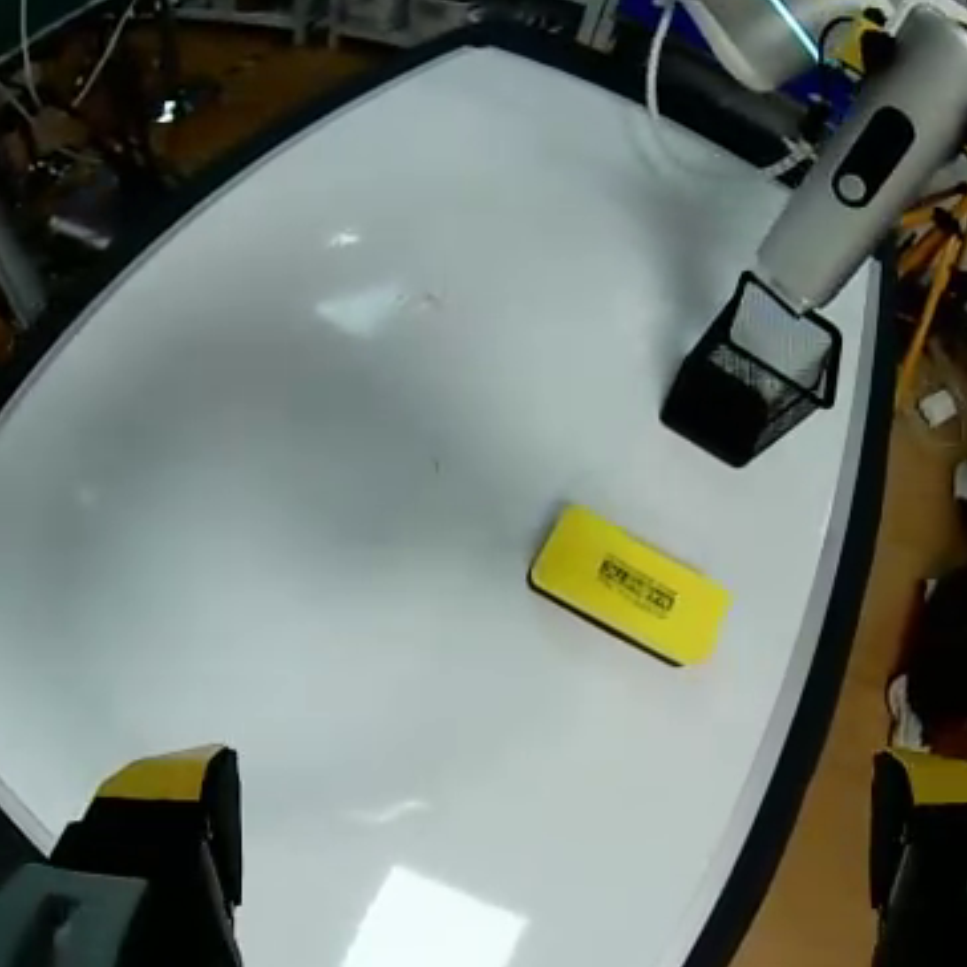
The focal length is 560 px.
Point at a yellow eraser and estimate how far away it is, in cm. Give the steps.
Position in the image: (609, 577)
Edge pixels: (547, 542), (714, 635)
Span in the image = sqrt((714 - 547)**2 + (635 - 542)**2) = 191 px
True span ~ 10.8 cm
Depth = focal length * true span / span in the image = 560 * 10.8 / 191 = 31.7 cm
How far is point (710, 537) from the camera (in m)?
0.35
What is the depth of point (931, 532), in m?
1.49
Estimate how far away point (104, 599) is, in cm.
24.5
